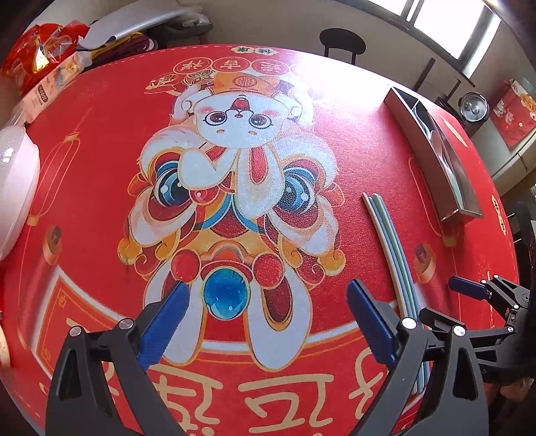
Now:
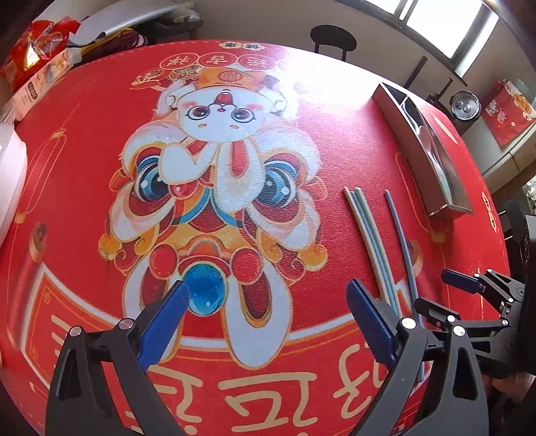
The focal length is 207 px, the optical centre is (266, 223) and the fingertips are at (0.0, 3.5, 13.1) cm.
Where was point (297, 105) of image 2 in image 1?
[313, 111]
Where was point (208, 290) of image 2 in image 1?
[231, 295]
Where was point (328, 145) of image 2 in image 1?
[344, 151]
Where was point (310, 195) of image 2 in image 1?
[328, 201]
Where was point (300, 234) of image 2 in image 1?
[320, 240]
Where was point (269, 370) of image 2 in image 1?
[289, 372]
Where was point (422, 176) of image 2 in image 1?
[434, 181]
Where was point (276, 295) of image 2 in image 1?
[297, 299]
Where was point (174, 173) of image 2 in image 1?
[195, 179]
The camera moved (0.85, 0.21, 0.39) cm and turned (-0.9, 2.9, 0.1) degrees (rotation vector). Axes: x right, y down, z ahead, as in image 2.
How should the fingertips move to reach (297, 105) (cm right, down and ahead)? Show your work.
Same point in image 1: (313, 111)
Lens distortion: too large to triangulate
Estimated depth ≈ 24.4 cm
Right of the camera ≈ 4.2 cm
Down from the camera ≈ -15.9 cm
Offset = (right, down, depth) - fingertips = (4.2, -15.9, 24.4) - (0.0, 3.5, 13.1) = (4.2, -19.4, 11.3) cm
Would closing now pinch that exact spot? no
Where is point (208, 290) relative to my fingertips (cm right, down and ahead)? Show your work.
Same point in image 1: (231, 295)
Lens distortion: too large to triangulate
Estimated depth ≈ 14.0 cm
Right of the camera ≈ -4.2 cm
Down from the camera ≈ 4.9 cm
Offset = (right, down, depth) - fingertips = (-4.2, 4.9, 14.0) - (0.0, 3.5, 13.1) = (-4.2, 1.4, 0.9) cm
Would closing now pinch that exact spot? maybe
